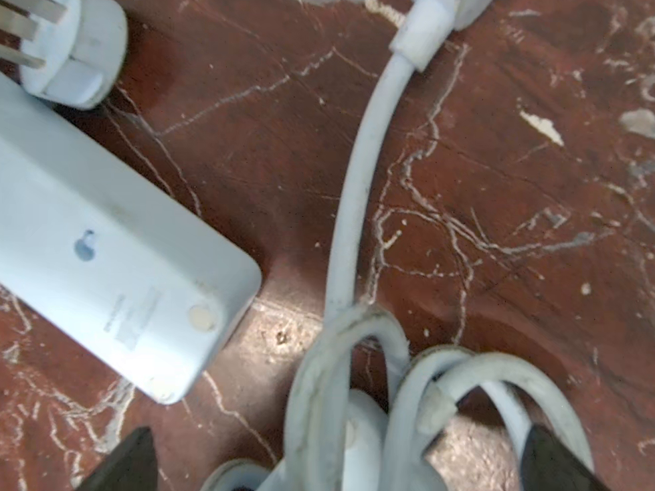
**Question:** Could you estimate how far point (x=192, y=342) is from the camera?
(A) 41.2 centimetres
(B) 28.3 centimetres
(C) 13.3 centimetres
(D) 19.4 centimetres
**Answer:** (C) 13.3 centimetres

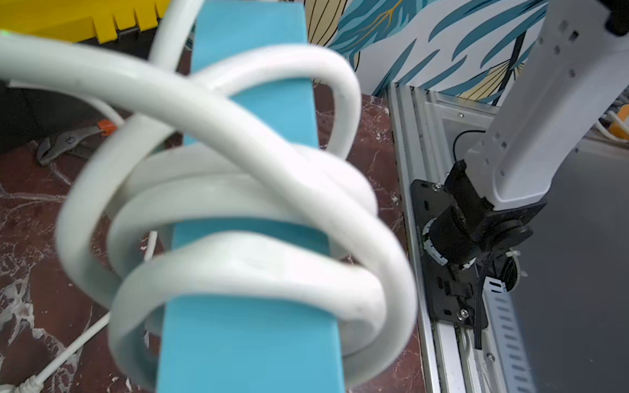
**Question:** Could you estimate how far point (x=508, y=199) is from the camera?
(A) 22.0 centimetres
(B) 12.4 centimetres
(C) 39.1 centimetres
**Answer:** (C) 39.1 centimetres

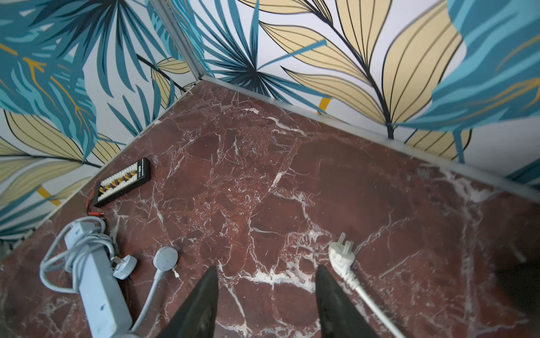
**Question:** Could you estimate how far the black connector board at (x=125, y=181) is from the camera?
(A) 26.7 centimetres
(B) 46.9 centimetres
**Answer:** (B) 46.9 centimetres

